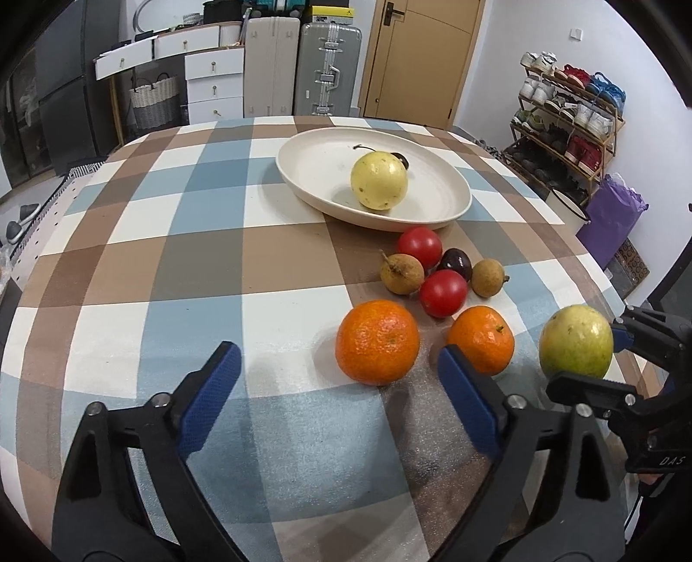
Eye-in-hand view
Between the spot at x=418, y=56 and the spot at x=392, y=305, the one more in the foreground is the spot at x=392, y=305.
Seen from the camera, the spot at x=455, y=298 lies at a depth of 14.9 cm.
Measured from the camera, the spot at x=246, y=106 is 128.8 cm away.
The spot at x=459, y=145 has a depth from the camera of 43.7 cm.
